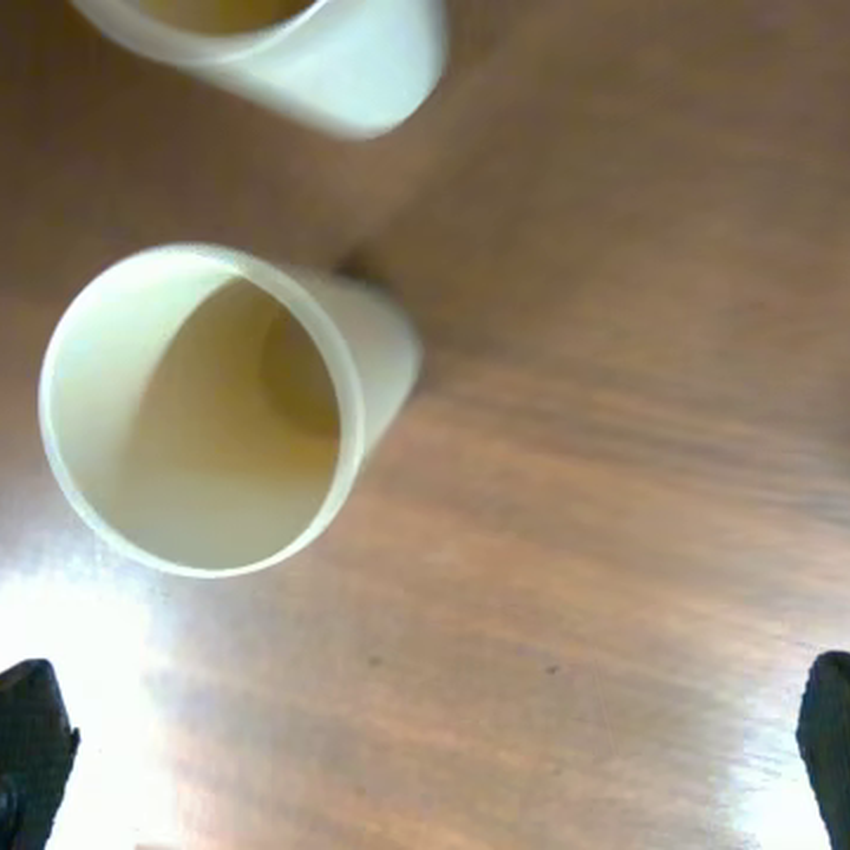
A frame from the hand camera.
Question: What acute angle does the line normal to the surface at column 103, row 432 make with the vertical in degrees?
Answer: 83

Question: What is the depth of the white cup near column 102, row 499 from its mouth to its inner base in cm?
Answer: 16.3

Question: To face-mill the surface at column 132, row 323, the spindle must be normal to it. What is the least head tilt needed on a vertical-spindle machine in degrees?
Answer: 86

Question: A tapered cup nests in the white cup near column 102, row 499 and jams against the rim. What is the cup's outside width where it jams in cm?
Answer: 8.5

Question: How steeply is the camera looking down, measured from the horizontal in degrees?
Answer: 76

